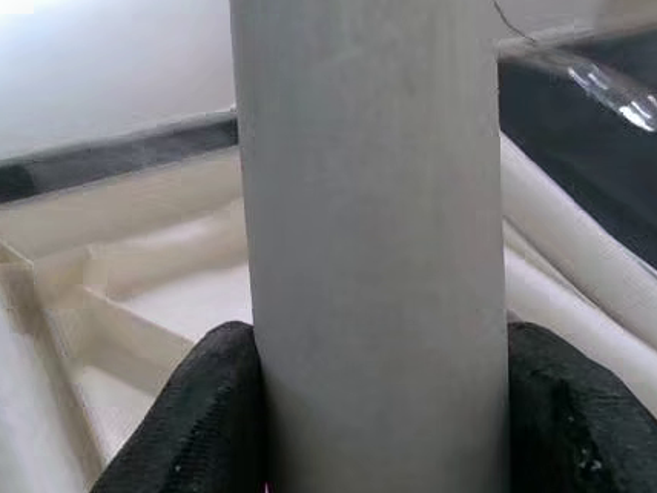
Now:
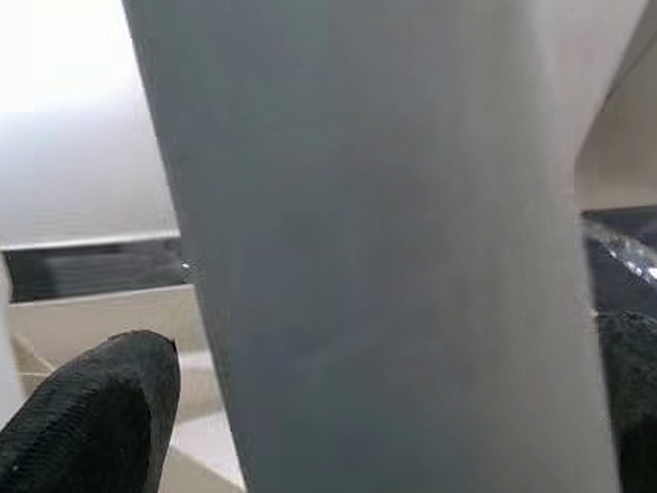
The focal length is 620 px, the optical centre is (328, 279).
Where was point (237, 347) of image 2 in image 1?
moved
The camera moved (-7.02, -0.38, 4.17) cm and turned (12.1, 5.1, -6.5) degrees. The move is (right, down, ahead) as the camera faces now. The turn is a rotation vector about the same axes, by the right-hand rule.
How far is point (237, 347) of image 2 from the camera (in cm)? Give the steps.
Match in image 1: it moved, so can't triangulate
Depth ≈ 6.8 cm
